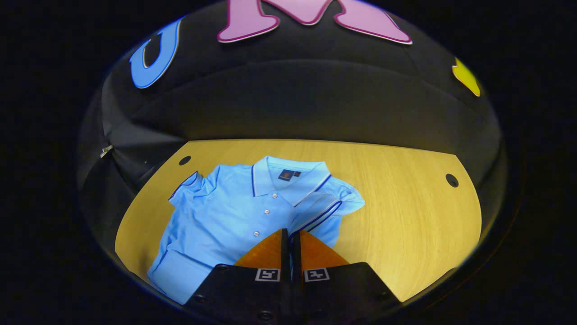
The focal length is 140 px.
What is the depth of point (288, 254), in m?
0.090
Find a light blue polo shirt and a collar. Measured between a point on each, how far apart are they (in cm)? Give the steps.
Light blue polo shirt: pixel (267, 197), depth: about 27.0 cm
Collar: pixel (307, 184), depth: about 28.0 cm
Gap across the image: about 8.2 cm
Depth gap = 28.0 - 27.0 = 1.0 cm
Distance = sqrt(gap across the image^2 + depth gap^2) = sqrt(8.2^2 + 1.0^2) = 8.3 cm
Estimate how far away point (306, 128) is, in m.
0.360
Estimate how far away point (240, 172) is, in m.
0.333
